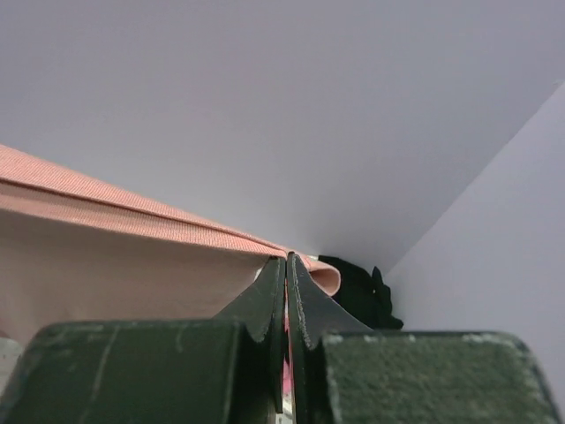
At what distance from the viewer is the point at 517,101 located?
0.539 meters

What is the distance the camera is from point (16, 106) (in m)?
0.656

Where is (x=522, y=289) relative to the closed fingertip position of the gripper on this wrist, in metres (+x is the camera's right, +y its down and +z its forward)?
(0.315, 0.079, 0.314)

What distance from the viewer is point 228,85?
57.8cm

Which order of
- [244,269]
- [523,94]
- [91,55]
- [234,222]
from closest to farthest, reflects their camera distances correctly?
[244,269] → [523,94] → [91,55] → [234,222]

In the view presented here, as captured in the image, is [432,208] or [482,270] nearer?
[482,270]

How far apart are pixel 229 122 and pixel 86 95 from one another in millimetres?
266

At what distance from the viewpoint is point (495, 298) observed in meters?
0.501

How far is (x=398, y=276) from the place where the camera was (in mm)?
794

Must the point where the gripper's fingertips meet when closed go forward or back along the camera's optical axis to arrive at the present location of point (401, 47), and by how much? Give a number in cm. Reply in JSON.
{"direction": "forward", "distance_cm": 35.9}

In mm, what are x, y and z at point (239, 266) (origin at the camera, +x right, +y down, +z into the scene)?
(-23, 22, 160)

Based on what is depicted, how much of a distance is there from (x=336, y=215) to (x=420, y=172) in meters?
0.190

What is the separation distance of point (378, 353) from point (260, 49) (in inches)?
22.59

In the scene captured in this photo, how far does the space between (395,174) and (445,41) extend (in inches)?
9.23

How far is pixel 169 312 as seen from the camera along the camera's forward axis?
0.175 metres

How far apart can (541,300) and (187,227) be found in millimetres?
469

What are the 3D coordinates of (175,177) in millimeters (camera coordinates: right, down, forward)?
(-238, -84, 723)

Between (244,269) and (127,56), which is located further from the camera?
(127,56)

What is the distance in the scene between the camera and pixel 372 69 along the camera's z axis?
0.534m

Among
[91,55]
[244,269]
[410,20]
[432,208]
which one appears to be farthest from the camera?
[432,208]

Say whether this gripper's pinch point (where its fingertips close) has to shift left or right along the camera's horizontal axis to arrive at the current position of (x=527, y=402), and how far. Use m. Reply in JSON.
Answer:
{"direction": "right", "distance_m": 0.022}

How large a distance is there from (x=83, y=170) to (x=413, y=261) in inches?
29.18

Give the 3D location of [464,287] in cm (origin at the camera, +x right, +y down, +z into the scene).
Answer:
(29.0, 11.6, 57.1)

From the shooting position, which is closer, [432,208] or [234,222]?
[432,208]

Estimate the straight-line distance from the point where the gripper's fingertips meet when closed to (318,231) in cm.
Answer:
63.1

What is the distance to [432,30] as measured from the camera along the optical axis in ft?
1.608

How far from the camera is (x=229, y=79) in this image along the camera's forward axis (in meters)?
0.573
